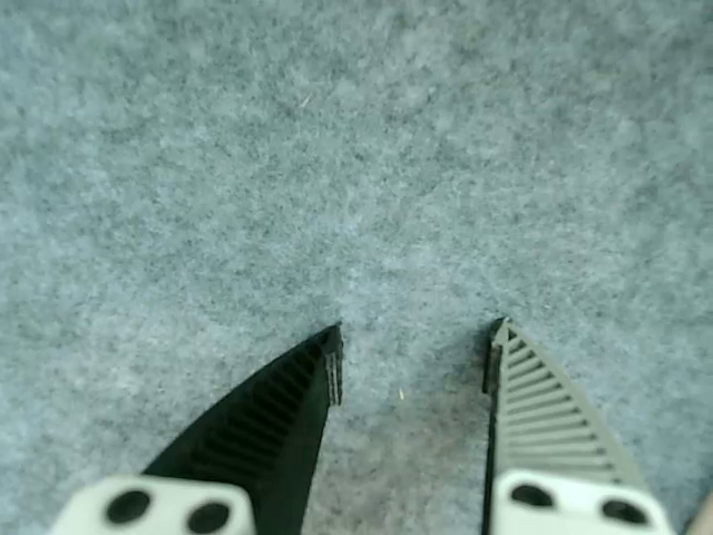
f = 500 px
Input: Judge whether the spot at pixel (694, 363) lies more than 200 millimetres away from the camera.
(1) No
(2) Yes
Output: 1
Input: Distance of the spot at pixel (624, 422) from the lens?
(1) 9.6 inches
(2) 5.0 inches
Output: 2
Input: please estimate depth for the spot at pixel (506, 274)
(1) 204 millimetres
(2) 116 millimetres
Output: 2
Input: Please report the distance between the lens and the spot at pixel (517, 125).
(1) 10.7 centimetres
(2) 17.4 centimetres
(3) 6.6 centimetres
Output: 1
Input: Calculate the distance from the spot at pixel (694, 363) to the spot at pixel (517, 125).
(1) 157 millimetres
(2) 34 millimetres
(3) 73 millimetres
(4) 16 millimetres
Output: 3
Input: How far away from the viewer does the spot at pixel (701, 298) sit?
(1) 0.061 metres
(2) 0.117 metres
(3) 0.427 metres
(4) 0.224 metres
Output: 2
